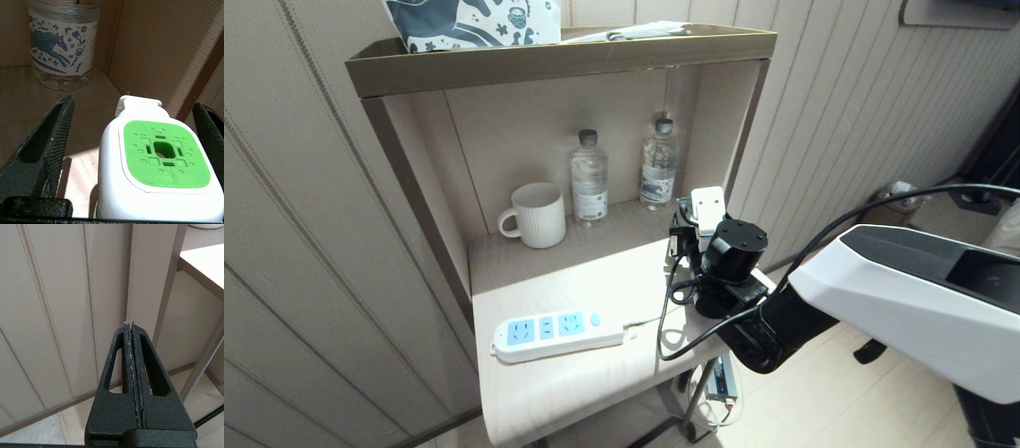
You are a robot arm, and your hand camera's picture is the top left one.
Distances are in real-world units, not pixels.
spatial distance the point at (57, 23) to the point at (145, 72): 9.2 cm.
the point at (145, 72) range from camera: 19.9 cm.
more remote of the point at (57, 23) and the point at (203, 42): The point at (57, 23).
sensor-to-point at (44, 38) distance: 18.6 cm.
